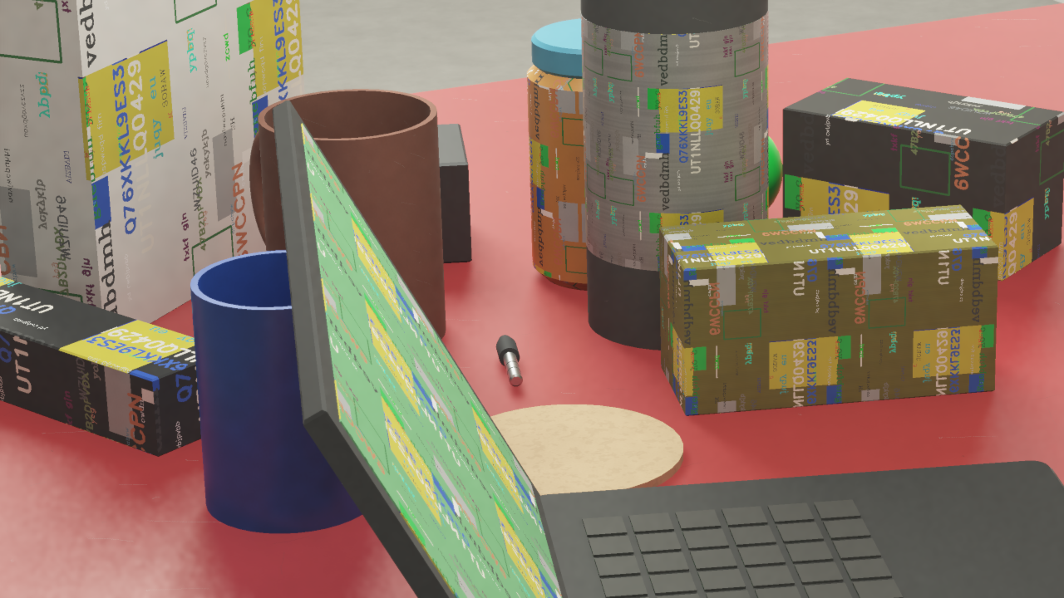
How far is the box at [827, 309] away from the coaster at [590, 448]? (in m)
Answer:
0.13
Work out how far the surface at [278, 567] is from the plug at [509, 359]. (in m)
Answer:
0.22
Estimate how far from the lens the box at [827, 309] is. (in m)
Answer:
1.34
